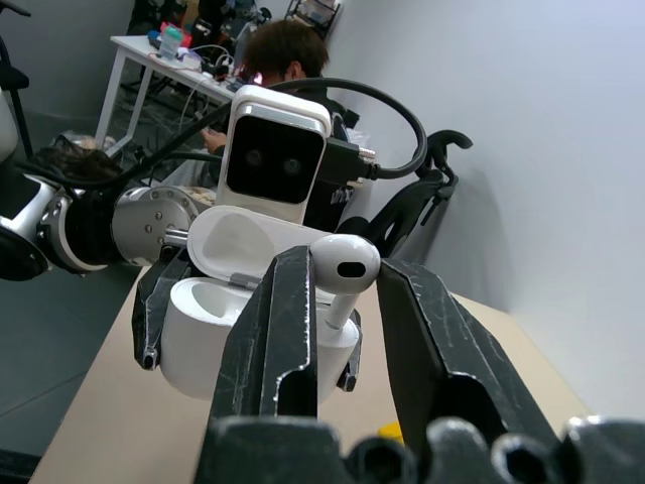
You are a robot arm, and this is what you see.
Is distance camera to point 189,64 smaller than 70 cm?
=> no
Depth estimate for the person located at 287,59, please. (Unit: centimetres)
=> about 116.3 cm
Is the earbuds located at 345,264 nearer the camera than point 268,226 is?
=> yes
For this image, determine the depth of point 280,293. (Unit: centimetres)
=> about 7.3 cm
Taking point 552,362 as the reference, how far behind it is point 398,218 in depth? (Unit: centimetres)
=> about 38.0 cm
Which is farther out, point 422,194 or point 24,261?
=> point 422,194
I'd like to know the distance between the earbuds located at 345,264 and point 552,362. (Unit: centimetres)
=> about 82.3 cm
